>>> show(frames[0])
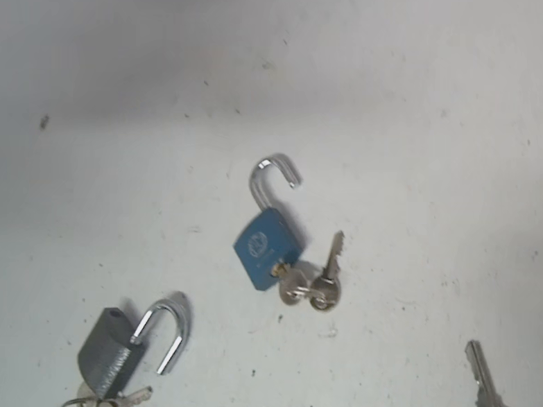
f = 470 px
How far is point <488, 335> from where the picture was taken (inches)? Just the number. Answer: 5.4
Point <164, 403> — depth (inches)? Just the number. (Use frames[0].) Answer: 9.6
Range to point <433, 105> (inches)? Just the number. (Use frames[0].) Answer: 6.7
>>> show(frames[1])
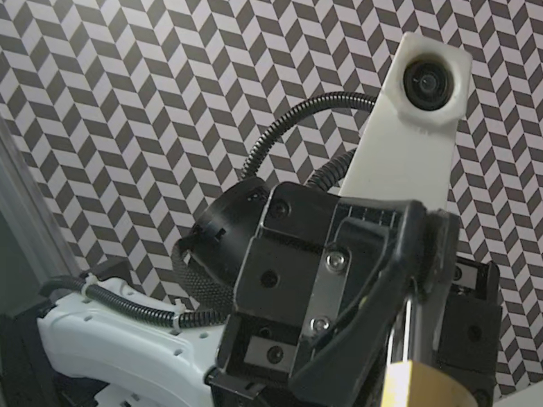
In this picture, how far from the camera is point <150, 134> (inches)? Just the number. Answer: 26.4
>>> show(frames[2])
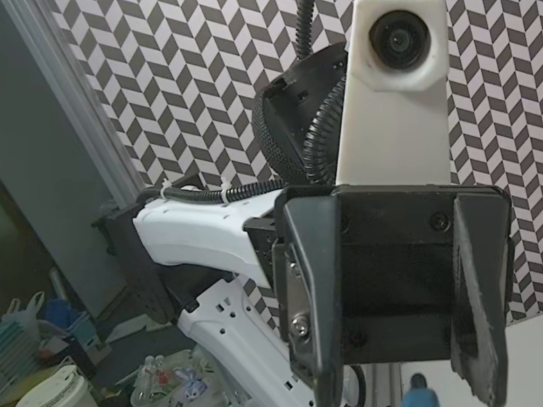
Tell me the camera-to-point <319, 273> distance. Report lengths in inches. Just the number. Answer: 5.2
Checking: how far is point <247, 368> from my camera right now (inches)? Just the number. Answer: 19.6
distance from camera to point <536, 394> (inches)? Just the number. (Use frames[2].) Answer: 21.4
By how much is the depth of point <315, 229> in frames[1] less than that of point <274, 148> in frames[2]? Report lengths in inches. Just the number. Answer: 4.1
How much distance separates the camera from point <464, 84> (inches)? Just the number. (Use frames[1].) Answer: 7.1
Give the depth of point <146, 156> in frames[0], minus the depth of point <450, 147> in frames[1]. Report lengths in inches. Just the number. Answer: 4.7
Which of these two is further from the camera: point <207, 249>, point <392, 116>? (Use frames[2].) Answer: point <207, 249>
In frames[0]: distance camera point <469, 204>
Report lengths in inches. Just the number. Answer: 5.9
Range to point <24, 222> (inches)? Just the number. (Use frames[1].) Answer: 27.2
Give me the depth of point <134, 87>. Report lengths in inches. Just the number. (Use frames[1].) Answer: 26.1
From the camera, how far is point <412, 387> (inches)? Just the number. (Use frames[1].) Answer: 3.1
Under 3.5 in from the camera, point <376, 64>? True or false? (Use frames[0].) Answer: false
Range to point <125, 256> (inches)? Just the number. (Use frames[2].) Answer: 19.8
